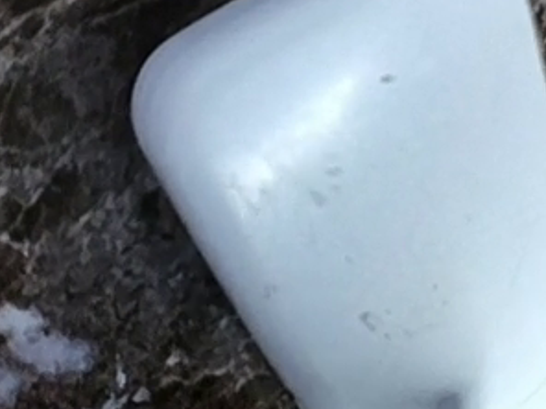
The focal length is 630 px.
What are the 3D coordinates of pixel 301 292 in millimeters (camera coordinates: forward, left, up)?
(77, -3, -11)

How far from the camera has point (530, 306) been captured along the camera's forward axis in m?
0.10

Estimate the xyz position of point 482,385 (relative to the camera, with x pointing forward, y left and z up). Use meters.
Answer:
(0.100, -0.034, -0.031)

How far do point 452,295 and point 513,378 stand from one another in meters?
0.03

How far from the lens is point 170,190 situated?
0.07 m

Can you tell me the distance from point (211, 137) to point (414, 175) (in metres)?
0.03

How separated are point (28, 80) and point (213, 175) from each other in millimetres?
25

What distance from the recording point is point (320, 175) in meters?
0.07

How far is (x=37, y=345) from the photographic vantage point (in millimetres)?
82

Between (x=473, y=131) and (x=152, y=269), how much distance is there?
0.05m

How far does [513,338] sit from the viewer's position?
0.10 metres

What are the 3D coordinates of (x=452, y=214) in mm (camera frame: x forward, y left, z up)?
(84, -24, -2)

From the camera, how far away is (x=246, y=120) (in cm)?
6.7

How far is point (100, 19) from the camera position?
0.07 metres

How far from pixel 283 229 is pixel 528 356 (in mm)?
58

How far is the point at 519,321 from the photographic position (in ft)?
0.32

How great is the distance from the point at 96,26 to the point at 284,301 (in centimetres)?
4.0

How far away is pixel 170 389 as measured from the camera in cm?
9.3
